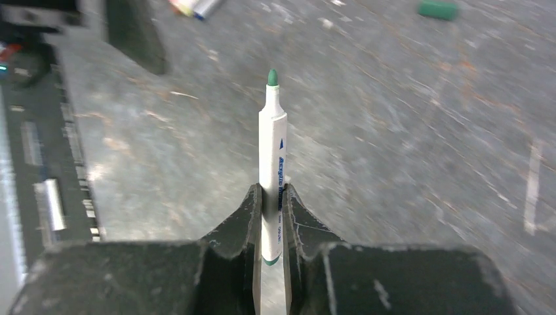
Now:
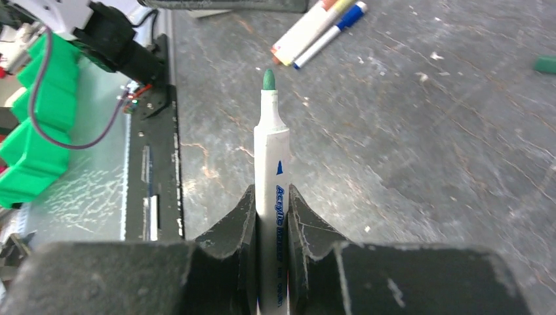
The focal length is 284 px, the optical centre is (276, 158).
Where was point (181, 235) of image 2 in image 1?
[92, 218]
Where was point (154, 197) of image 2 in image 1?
[51, 180]
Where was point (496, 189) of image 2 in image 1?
[393, 126]
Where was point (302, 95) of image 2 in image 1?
[209, 48]
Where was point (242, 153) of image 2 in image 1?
[149, 118]
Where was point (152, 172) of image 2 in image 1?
[44, 152]
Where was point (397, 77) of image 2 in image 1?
[302, 25]
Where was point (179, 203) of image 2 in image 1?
[82, 183]
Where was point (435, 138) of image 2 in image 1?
[341, 84]
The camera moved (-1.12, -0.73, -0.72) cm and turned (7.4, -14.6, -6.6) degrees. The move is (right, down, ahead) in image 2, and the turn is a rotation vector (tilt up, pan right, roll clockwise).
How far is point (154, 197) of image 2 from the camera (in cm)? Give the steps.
Same point in image 1: (51, 180)
Lens distortion: small
Without the rotation = (51, 180) rotated by (-7.4, 14.6, 6.6) degrees = (146, 193)
Shift in x = 146 - 154 = -8 px, too small to triangulate
Depth by eye: about 42.7 cm
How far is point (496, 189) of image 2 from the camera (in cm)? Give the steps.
Same point in image 1: (393, 126)
Lens distortion: small
Without the rotation = (393, 126) rotated by (-7.4, 14.6, 6.6) degrees = (491, 181)
Shift in y = 181 - 189 = -8 px, too small to triangulate
Depth by eye: about 21.9 cm
